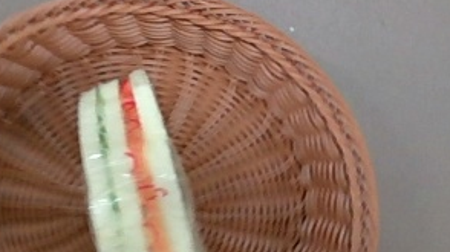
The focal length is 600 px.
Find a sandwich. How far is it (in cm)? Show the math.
Pixel: (138, 205)
Edges: (88, 217), (189, 200)
Size in the image = sqrt((189 - 88)^2 + (217 - 200)^2) = 102 px
Actual size: about 5.5 cm
Depth = focal length * actual size / size in the image = 600 * 5.5 / 102 = 32.4 cm
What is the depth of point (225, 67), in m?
0.390
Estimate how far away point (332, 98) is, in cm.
34.7
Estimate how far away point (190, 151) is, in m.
0.390
